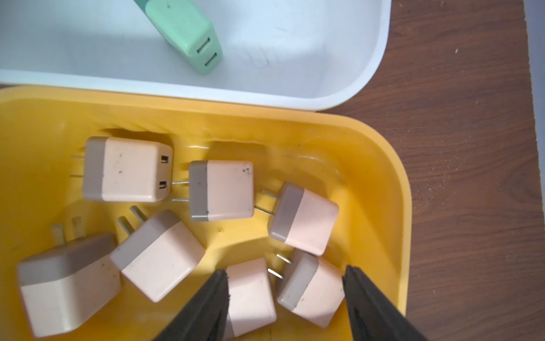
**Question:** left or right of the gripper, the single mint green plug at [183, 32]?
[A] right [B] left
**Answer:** [B]

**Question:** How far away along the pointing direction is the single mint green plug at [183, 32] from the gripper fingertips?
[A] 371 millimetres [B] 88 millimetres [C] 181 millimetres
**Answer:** [B]

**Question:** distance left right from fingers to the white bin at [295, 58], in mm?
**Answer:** 11 millimetres to the right

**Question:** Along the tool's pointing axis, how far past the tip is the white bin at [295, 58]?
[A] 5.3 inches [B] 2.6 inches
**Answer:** [A]

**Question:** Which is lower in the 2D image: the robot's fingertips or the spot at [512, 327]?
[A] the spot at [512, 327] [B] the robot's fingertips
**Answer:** [A]

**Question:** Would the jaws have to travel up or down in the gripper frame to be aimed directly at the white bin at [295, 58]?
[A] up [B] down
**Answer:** [A]

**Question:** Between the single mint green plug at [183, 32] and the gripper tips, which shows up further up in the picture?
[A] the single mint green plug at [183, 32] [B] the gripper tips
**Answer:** [A]

